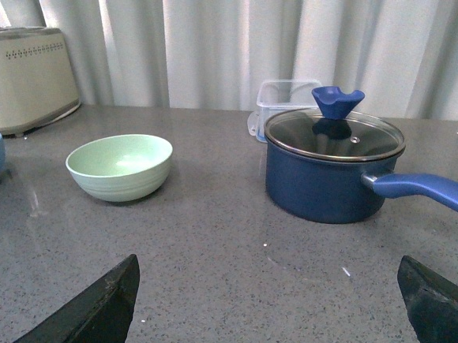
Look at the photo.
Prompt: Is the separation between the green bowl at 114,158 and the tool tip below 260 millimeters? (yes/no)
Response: No.

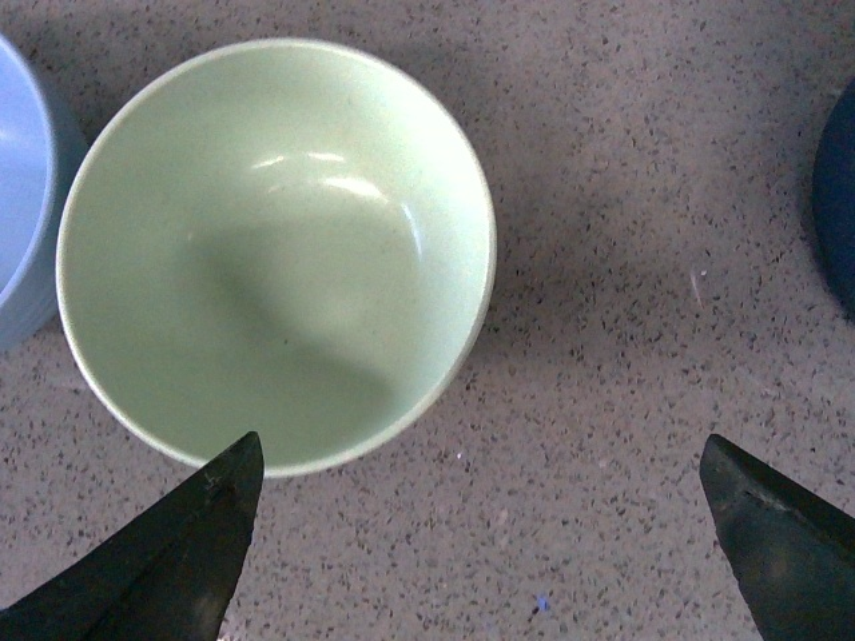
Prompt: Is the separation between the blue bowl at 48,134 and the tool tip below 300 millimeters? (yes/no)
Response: Yes.

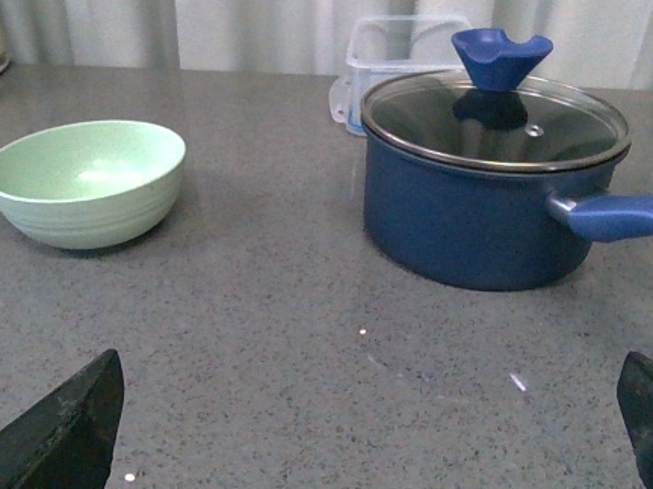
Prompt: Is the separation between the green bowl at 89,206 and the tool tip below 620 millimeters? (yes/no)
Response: Yes.

